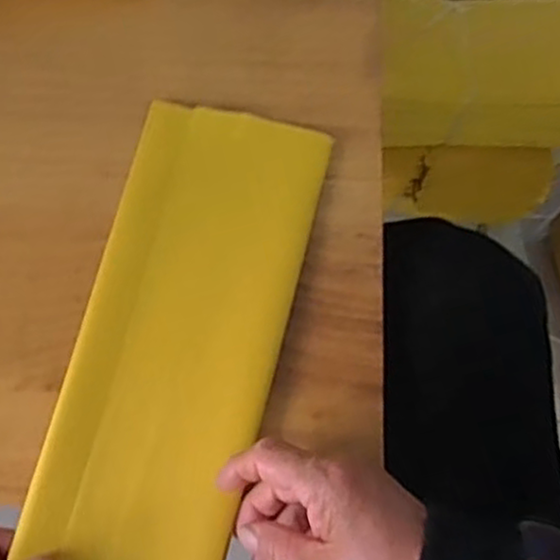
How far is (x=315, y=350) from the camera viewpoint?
441mm

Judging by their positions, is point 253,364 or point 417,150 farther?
point 417,150

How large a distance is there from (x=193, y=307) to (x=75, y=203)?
0.11m

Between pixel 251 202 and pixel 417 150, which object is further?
pixel 417 150

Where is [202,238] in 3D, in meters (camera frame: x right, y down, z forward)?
(-0.049, -0.025, 0.444)

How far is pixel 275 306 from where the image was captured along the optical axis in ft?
1.43

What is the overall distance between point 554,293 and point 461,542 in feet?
2.04

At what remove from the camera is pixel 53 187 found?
1.521 ft

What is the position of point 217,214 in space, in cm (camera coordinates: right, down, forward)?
(-4.0, -4.0, 44.9)

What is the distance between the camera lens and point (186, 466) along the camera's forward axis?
1.288 ft

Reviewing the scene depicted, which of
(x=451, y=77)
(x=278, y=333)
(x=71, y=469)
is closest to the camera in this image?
(x=71, y=469)

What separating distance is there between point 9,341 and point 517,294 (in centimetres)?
33.7

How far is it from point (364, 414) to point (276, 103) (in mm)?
216

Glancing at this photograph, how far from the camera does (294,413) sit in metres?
0.43

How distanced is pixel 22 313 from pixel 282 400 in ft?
0.55

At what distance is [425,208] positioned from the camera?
2.878 ft

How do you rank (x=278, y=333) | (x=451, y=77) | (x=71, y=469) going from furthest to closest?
(x=451, y=77) > (x=278, y=333) > (x=71, y=469)

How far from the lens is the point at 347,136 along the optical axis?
486 mm

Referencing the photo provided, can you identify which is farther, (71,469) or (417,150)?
(417,150)

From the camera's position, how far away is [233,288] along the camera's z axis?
0.43m

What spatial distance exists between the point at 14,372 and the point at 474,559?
0.31 metres

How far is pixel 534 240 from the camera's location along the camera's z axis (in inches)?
40.39

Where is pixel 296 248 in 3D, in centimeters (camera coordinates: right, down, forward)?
(0.9, -1.9, 45.1)
